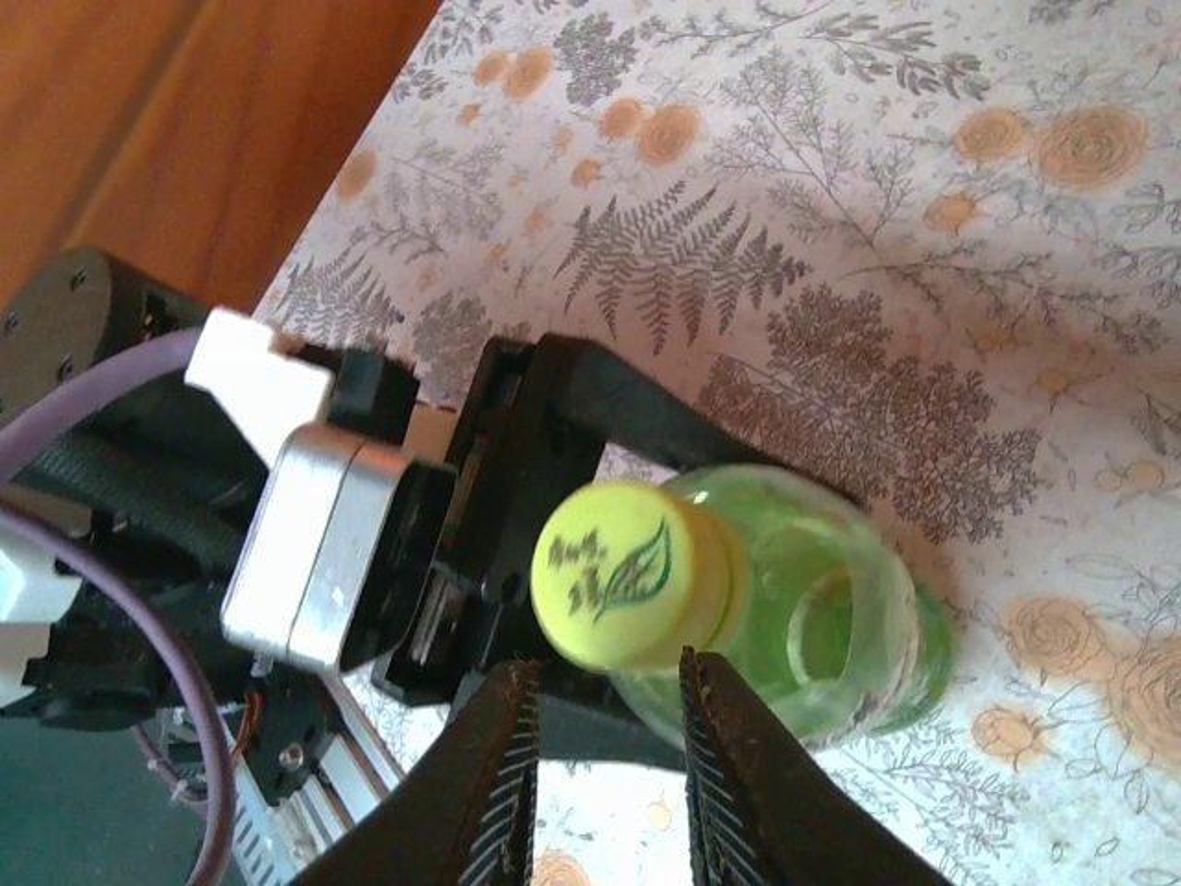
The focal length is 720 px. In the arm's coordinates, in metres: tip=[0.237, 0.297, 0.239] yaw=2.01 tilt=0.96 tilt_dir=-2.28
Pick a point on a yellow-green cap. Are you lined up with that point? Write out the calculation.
Yellow-green cap: at (622, 574)
Where the gripper would land if lowered vertically: (637, 692)
Gap right in the picture ≈ 0.000 m
Gap up in the picture ≈ 0.017 m
Picture right, in the arm's axes = (cos(yaw), sin(yaw)) = (cos(2.01), sin(2.01)) = (-0.425, 0.905)
Picture up, in the arm's axes = (-sin(yaw), cos(yaw)) = (-0.905, -0.425)
Move = gap right * picture right + gap up * picture up = 0.000 * (-0.425, 0.905) + 0.017 * (-0.905, -0.425) = (-0.015, -0.007) m
Goal = tip + move = (0.237, 0.297) + (-0.015, -0.007) = (0.222, 0.290) m
Length of the move = sqrt((-0.015)^2 + (-0.007)^2) = 0.017 m
Lined up (within 0.02 m)? 0.017 < 0.02, so yes
